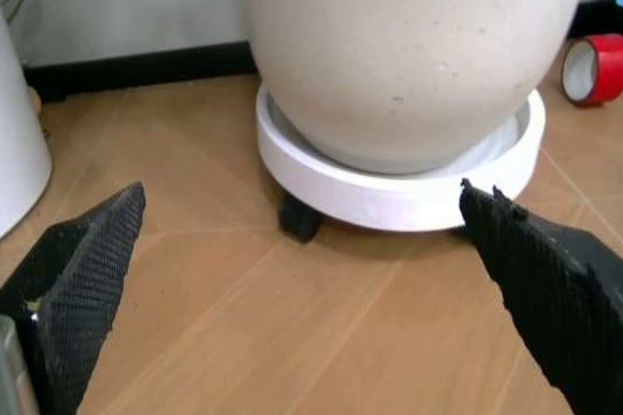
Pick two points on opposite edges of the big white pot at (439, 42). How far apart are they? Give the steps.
Actual size ≈ 33.0 cm
Endpoints: (250, 42), (561, 42)
Apparent size = 561 - 250 = 311 px
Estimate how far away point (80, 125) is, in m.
0.829
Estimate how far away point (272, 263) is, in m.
0.496
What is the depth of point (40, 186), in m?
0.650
